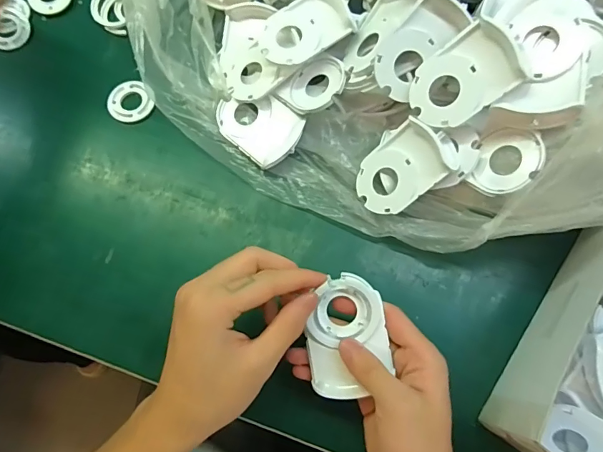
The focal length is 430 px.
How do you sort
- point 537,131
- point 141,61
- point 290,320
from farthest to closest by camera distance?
point 141,61
point 537,131
point 290,320

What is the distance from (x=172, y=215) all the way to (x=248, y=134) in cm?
10.1

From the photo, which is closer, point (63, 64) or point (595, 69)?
point (595, 69)

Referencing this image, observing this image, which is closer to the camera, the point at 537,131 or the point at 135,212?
the point at 537,131

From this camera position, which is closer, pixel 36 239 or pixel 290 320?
pixel 290 320

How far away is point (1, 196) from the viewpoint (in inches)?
15.56

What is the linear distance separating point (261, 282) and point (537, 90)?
0.237 meters

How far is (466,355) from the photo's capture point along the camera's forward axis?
34.6 cm

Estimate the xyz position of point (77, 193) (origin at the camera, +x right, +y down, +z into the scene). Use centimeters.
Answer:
(-20.3, -3.0, 39.3)

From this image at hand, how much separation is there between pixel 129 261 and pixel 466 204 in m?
0.290

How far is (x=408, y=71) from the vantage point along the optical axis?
341 millimetres

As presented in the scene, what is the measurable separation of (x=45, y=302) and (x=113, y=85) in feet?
0.718

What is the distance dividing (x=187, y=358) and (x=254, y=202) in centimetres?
16.9

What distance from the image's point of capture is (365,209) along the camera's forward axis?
36.4 cm

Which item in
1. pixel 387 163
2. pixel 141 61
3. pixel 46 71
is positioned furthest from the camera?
pixel 46 71

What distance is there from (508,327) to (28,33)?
0.550 metres

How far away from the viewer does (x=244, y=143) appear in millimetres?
394

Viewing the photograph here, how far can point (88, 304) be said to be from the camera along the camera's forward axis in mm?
364

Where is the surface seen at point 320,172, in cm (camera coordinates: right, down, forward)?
(1.8, -4.8, 38.4)

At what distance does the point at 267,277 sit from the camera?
0.870ft

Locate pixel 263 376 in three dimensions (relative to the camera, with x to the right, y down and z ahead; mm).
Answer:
(-23, 93, 263)

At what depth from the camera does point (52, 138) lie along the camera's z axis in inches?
16.41

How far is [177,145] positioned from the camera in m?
0.406
